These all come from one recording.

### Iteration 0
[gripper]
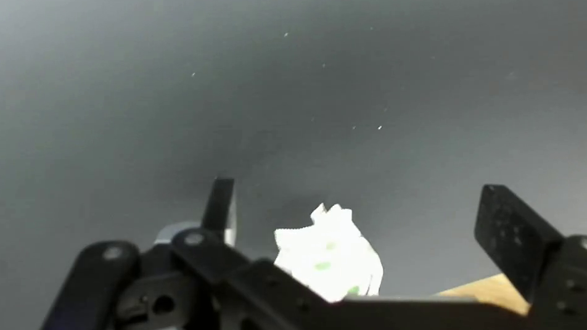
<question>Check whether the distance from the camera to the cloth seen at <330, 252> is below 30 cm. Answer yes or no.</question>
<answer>No.</answer>
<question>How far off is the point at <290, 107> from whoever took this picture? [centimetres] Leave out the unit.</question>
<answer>57.6</answer>
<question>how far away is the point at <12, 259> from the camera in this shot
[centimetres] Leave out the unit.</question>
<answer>65.3</answer>

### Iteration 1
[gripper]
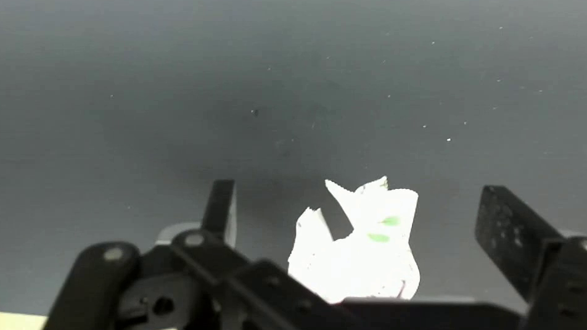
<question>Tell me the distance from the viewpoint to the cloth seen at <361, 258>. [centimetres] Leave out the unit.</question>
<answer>33.7</answer>
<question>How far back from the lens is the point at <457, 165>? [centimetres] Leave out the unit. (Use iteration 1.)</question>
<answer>55.1</answer>
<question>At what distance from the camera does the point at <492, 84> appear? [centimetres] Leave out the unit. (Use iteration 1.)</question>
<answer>51.0</answer>

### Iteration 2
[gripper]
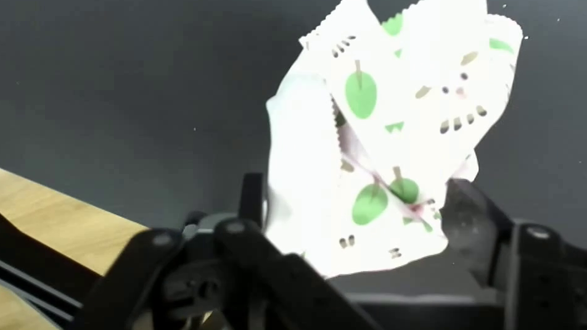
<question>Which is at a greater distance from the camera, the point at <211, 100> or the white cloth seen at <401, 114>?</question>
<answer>point at <211, 100></answer>
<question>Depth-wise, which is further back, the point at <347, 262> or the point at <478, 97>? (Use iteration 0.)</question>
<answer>point at <478, 97></answer>
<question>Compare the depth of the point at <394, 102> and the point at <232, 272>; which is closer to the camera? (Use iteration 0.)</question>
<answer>point at <232, 272></answer>
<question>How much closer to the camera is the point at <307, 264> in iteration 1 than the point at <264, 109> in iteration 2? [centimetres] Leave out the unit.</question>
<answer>6.0</answer>
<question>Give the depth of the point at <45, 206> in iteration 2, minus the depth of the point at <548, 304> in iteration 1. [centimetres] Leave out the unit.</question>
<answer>132.3</answer>
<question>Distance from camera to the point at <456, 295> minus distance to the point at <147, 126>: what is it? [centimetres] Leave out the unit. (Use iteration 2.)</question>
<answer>9.2</answer>
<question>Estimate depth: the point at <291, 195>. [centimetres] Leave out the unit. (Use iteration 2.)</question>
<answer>16.6</answer>
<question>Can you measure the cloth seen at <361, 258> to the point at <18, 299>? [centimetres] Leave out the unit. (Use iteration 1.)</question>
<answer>54.0</answer>
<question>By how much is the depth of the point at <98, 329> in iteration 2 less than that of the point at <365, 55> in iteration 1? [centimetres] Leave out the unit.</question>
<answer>40.9</answer>
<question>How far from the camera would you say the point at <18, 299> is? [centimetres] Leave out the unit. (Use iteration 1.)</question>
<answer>63.0</answer>
